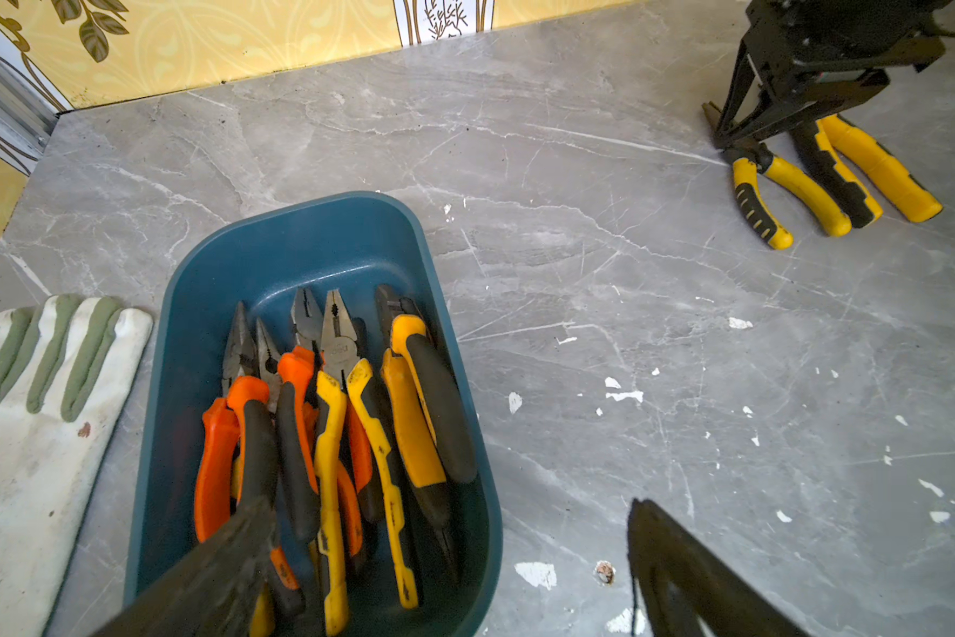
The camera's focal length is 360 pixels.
Query: If the pliers at pixel (749, 156) stays put, which way does the white work glove at pixel (15, 451) go to reach it, right or left?
Result: Right.
Query: To land on the pliers at pixel (749, 156), should the white work glove at pixel (15, 451) move up or down on screen?
Result: Up.
